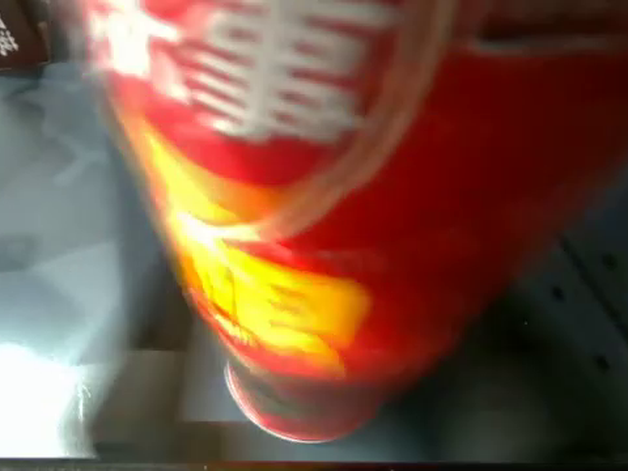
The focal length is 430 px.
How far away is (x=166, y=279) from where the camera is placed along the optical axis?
0.205 m

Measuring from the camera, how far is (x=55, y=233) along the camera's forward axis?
21.1cm

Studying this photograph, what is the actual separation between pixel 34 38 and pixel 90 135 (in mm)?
70

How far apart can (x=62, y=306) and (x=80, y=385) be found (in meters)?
0.039

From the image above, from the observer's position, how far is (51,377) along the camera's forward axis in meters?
0.179

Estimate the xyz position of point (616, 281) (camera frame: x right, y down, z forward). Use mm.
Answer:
(91, 14, 133)

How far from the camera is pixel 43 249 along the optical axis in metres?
0.206

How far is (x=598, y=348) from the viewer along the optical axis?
14.6cm

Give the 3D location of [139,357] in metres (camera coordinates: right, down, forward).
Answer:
(-0.078, 0.055, 0.186)

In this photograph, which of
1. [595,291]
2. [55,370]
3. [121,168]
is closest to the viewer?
[595,291]

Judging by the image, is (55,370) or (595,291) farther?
(55,370)

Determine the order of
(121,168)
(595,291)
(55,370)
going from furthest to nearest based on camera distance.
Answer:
(121,168) → (55,370) → (595,291)

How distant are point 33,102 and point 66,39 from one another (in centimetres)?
5.5

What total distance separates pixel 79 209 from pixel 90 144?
0.044 meters

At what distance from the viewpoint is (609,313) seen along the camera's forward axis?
13.9 cm

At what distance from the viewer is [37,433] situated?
0.553 ft

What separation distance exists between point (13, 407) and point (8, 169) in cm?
12.9

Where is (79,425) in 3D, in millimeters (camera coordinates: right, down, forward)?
(-98, 79, 171)

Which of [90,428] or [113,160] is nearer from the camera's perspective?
[90,428]

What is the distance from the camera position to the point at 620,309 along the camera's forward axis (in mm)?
135

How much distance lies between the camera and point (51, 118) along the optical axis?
24.4cm

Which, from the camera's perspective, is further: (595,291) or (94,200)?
(94,200)

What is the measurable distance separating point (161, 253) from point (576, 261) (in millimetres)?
175
